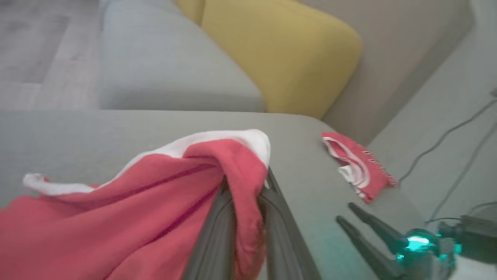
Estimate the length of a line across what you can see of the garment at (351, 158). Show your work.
Actual size ≈ 19.3 cm
Opposite edges: (330, 132), (379, 192)
Apparent size = sqrt((379 - 330)^2 + (192 - 132)^2) = 77 px
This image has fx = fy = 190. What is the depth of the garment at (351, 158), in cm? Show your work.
Depth = focal length * actual size / apparent size = 190 * 19.3 / 77 = 47.6 cm
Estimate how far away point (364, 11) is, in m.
0.775
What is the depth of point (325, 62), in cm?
70.6
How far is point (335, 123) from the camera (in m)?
0.935
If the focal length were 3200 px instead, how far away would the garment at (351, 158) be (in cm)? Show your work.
Depth = focal length * actual size / apparent size = 3200 * 19.3 / 77 = 802.1 cm
